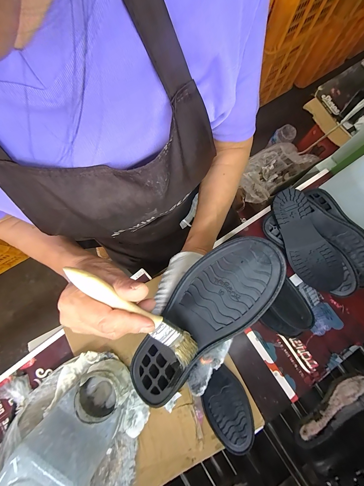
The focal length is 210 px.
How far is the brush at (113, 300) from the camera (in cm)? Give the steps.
Opposite edges: (67, 267), (192, 360)
Actual span across the view ≈ 14.3 cm
Span in pixels = √((192 − 67)² + (360 − 267)²) = 156 px
Depth = focal length × actual span ÷ span in pixels = 210 × 14.3 ÷ 156 = 19.2 cm
